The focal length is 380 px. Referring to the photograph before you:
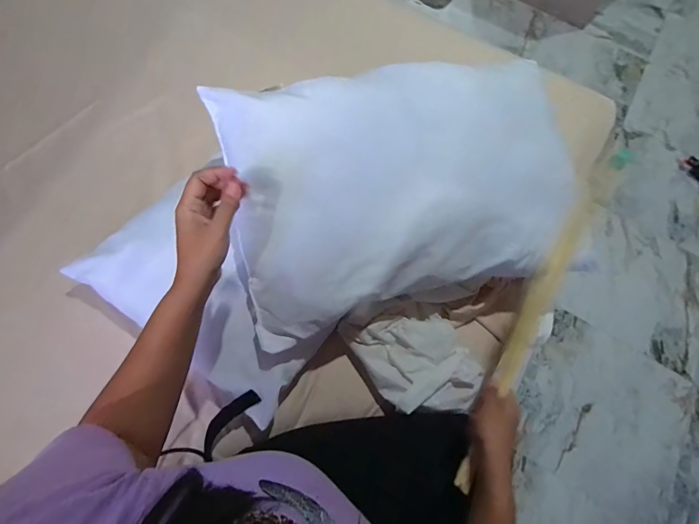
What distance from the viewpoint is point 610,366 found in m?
1.202

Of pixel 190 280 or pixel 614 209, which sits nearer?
pixel 190 280

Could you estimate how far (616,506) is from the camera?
1059mm

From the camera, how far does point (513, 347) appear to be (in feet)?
1.910

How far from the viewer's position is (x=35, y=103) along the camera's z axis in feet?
3.724

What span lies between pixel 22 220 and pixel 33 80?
684 millimetres

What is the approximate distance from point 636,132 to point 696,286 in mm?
723

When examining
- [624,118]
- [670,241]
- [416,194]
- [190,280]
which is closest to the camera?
[190,280]

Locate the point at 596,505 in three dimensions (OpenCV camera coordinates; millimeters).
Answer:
(695, 684, 1060)

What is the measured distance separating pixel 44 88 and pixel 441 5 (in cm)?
177.6

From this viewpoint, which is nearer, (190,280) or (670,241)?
(190,280)

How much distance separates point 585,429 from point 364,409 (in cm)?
86.1

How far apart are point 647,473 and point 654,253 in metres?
0.757

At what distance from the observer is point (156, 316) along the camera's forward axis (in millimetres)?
408

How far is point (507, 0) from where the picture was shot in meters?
1.919

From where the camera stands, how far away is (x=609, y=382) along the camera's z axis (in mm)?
1181

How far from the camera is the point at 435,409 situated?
624mm

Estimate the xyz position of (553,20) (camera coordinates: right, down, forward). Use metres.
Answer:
(1.034, -1.221, 1.908)

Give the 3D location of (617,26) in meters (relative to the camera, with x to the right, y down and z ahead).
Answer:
(1.364, -1.197, 1.921)

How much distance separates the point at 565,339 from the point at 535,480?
43.6 cm

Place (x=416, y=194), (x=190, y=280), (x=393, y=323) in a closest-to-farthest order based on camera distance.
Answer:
(x=190, y=280)
(x=416, y=194)
(x=393, y=323)

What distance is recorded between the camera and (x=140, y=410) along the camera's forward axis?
1.337ft

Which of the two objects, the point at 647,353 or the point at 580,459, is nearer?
the point at 580,459
